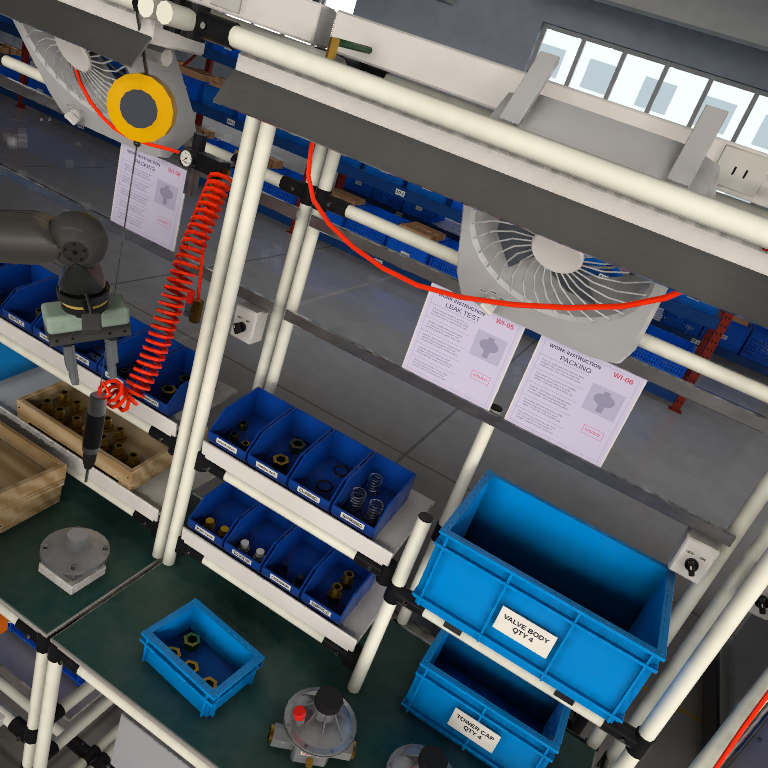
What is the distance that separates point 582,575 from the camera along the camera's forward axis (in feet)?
4.44

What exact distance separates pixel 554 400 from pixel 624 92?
116.121 ft

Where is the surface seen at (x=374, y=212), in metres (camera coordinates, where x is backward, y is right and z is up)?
(-7.339, -0.103, 1.867)

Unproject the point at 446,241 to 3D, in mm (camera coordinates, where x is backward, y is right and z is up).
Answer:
(-6958, 645, 1471)

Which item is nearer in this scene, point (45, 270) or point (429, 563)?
point (429, 563)

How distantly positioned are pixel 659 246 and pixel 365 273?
6.10 m

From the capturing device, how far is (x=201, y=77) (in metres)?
7.29

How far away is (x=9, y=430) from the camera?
1.61 meters

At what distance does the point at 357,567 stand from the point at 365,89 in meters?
1.05

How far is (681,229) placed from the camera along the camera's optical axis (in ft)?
2.44

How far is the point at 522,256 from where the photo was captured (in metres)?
1.14

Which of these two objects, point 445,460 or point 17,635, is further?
point 445,460

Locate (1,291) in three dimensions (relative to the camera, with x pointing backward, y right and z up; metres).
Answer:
(-1.680, -0.953, 0.231)

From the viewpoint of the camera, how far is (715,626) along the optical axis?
41.03 inches

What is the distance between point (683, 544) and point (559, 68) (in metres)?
36.20

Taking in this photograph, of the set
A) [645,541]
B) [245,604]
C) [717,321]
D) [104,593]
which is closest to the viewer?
[104,593]

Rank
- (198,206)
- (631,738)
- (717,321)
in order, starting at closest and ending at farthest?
(631,738), (198,206), (717,321)

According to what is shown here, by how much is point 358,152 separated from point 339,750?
99.3 cm

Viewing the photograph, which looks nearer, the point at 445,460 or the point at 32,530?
the point at 32,530

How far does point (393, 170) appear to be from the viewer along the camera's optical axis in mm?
841

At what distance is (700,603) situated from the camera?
344.5cm

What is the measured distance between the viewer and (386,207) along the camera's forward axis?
9.45m

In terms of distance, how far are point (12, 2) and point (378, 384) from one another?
3.60m
